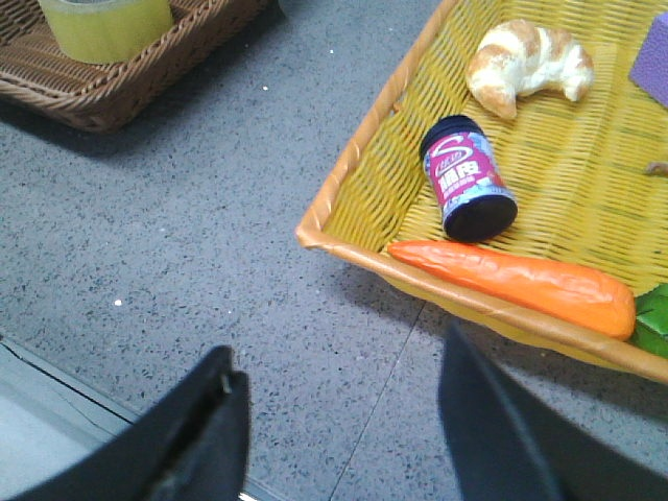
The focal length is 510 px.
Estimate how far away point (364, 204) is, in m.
0.330
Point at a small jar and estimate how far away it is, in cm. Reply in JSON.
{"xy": [478, 208], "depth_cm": 32.1}
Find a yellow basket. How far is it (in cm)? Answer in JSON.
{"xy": [571, 159], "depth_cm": 40.1}
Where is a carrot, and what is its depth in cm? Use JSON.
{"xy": [578, 294], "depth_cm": 28.1}
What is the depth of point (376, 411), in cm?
29.0
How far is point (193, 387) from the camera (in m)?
0.091
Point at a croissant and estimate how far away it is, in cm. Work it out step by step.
Pixel: (523, 57)
Opposite edges: (466, 81), (583, 50)
Span in pixels = sqrt((583 - 466)^2 + (81 - 50)^2) = 121 px
True span ≈ 9.5 cm
Distance from the camera = focal length * true span / span in pixels = 510 * 9.5 / 121 = 40.0 cm
